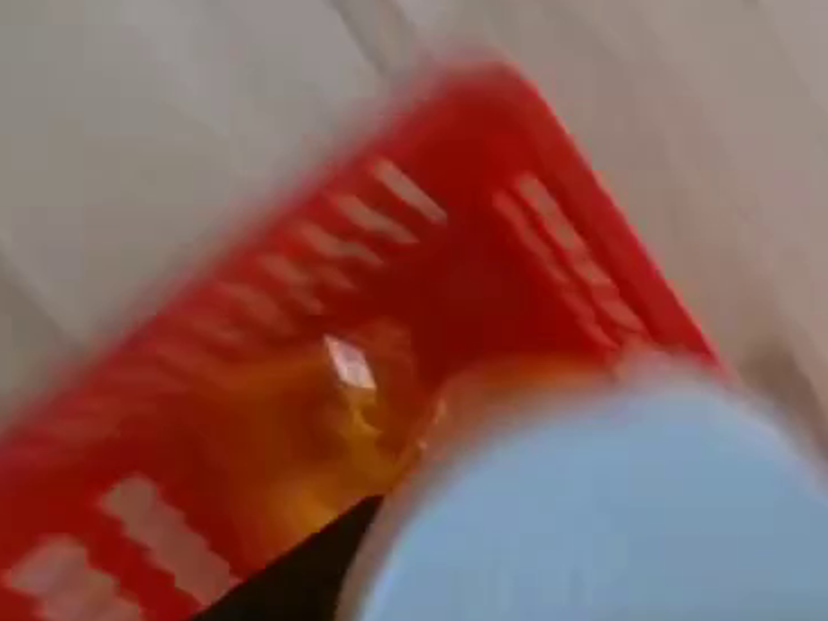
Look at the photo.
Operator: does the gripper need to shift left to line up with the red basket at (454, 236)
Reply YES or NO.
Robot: YES
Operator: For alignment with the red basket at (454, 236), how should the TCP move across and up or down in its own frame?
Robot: left by 18 mm, then up by 35 mm
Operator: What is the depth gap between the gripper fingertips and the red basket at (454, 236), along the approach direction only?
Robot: approximately 51 mm
